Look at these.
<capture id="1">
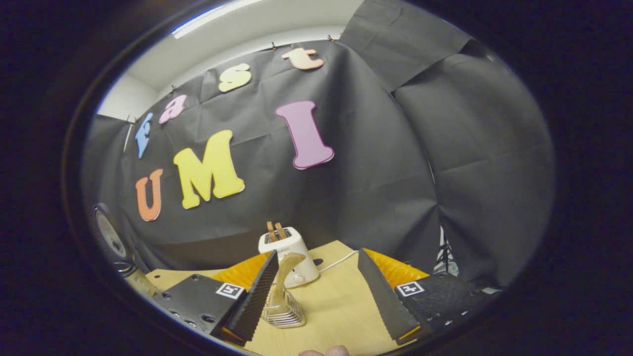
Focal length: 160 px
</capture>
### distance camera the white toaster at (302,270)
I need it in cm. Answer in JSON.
{"value_cm": 36.8}

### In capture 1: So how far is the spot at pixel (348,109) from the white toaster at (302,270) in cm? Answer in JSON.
{"value_cm": 70.1}

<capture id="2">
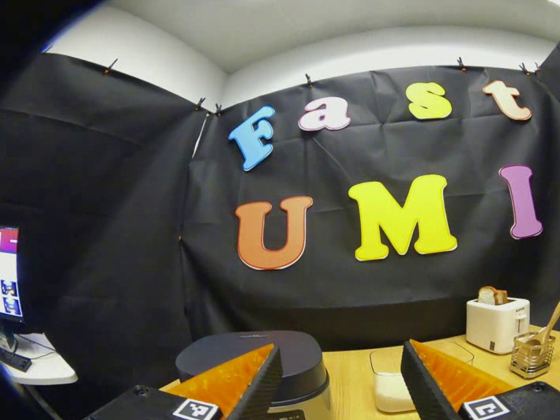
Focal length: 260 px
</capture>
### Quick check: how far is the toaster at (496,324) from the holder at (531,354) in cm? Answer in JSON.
{"value_cm": 18.4}

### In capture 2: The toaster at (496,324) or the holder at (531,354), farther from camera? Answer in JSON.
{"value": "toaster"}

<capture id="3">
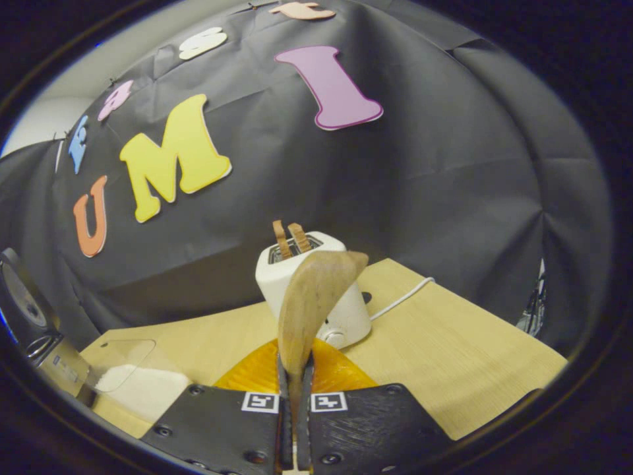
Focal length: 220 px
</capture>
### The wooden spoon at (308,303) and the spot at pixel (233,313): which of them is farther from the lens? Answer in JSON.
{"value": "spot at pixel (233,313)"}

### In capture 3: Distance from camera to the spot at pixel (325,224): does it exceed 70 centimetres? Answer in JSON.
{"value": false}

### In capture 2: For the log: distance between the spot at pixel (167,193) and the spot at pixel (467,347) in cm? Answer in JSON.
{"value_cm": 130.0}

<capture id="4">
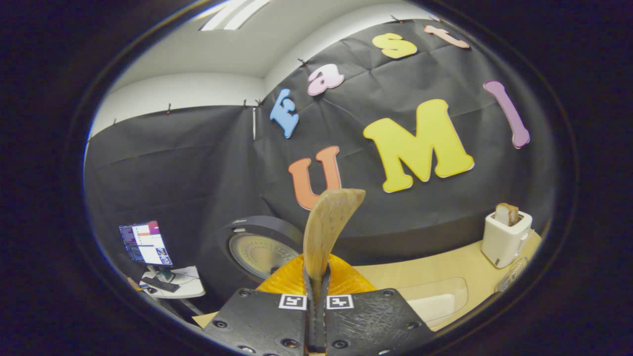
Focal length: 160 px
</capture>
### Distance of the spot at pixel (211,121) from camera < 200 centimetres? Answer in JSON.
{"value": true}

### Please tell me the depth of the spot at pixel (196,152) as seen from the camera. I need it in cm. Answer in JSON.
{"value_cm": 85.9}

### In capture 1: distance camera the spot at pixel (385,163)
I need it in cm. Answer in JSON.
{"value_cm": 58.5}

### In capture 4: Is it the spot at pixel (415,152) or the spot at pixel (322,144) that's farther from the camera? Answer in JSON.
{"value": "spot at pixel (322,144)"}

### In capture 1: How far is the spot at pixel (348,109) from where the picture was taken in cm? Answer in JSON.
{"value_cm": 60.9}

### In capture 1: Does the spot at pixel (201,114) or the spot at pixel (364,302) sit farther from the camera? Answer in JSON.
{"value": "spot at pixel (201,114)"}

